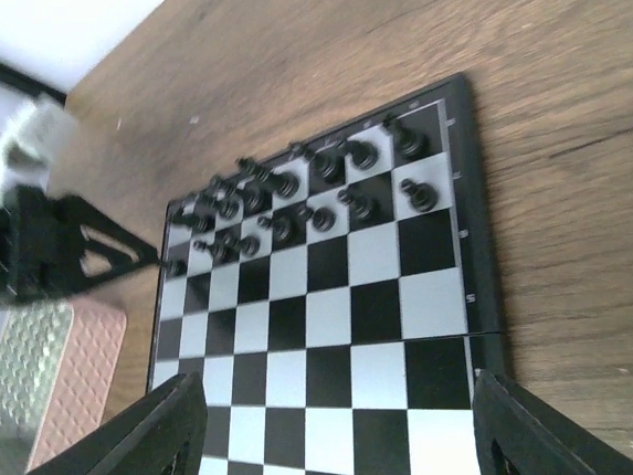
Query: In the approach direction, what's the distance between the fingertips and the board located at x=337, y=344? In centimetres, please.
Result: Roughly 12.2 cm.
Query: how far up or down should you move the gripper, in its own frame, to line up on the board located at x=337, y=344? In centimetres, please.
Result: Down: 8.0 cm.
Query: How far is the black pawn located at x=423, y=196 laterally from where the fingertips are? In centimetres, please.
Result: Right: 4.3 cm.
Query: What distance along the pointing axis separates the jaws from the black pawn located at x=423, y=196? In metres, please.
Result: Roughly 0.138 m.
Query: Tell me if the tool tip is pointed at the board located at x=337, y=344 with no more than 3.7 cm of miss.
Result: No.
